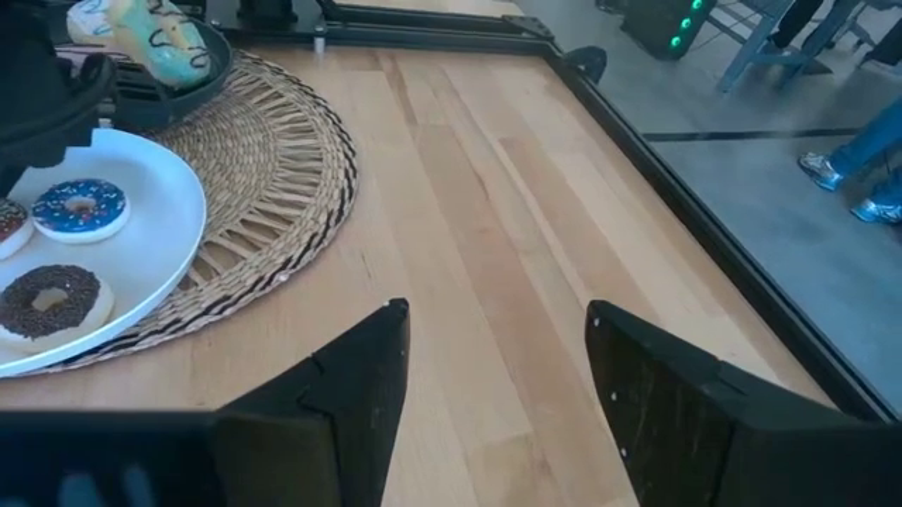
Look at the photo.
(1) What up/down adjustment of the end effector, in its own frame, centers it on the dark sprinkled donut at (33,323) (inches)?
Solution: 2.3 in down
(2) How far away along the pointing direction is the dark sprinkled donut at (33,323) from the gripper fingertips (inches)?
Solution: 4.2 in
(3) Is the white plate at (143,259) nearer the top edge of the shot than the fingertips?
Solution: yes
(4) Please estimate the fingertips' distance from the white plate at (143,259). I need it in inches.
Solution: 10.8 in
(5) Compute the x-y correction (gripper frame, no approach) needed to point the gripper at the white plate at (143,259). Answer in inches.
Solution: 8.1 in left, then 2.0 in down
